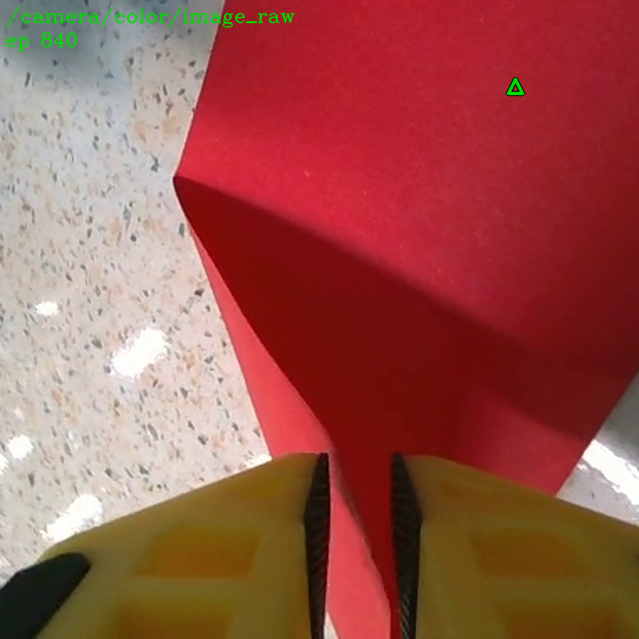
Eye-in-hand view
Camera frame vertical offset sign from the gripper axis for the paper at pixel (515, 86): up
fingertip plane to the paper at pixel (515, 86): 34 mm
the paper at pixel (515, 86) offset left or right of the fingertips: right: 24 mm
